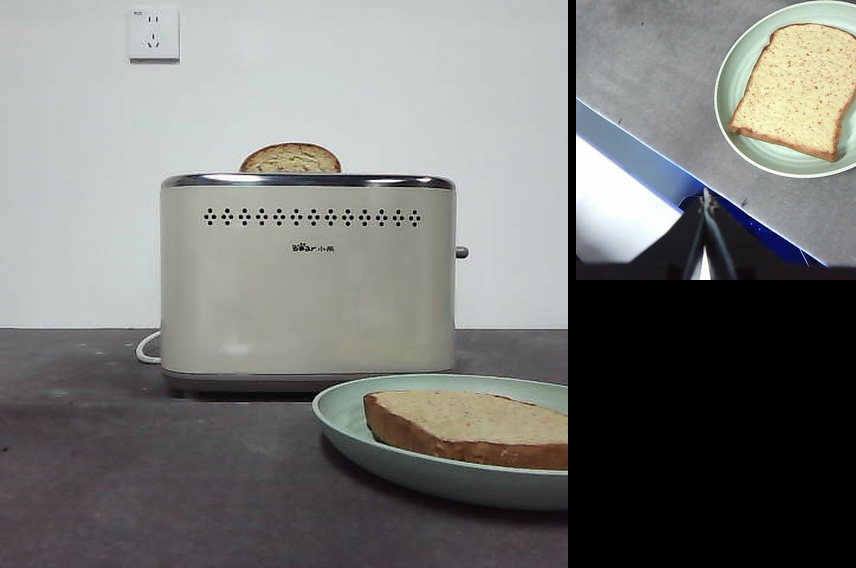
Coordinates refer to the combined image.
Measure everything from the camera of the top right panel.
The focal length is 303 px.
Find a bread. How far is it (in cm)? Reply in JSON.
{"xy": [801, 86], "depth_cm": 32.0}
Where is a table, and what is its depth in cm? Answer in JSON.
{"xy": [620, 60], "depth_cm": 46.6}
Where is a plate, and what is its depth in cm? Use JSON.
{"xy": [726, 106], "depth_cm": 35.9}
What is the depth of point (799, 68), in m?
0.33
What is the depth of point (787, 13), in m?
0.35
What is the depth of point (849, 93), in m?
0.30
